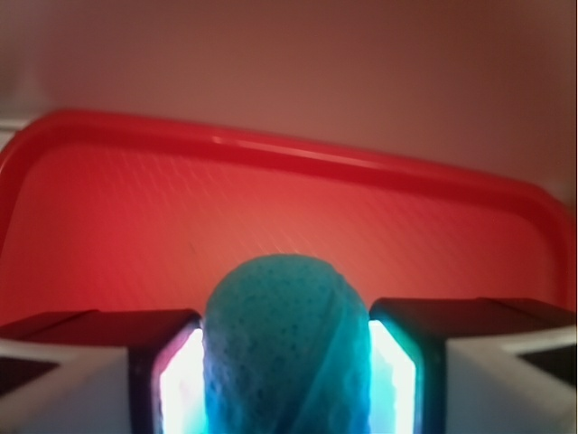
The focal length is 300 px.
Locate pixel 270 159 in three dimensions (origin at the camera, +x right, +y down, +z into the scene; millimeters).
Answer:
(-3, -40, 193)

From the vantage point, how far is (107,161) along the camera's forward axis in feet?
0.635

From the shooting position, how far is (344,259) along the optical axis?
18.8 cm

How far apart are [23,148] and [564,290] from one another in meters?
0.378

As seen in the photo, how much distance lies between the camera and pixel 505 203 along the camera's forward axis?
196 mm

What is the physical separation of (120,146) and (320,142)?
0.435 ft

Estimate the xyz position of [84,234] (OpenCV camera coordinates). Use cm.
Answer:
(-12.1, 0.8, 18.4)

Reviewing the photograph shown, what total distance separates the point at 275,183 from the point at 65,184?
0.139m

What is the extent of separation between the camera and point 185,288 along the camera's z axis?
0.180 m

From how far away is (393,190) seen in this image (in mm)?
198

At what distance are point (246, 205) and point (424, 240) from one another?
11.9cm

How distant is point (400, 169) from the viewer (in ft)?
0.631

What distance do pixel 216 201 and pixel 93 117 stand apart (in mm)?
100

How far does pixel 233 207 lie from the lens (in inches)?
7.53

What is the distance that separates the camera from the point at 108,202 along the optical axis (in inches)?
7.42

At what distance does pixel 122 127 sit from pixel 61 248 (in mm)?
86

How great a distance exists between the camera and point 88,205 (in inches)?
7.39

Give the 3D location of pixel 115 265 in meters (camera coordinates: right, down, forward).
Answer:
(-0.099, 0.027, 0.181)
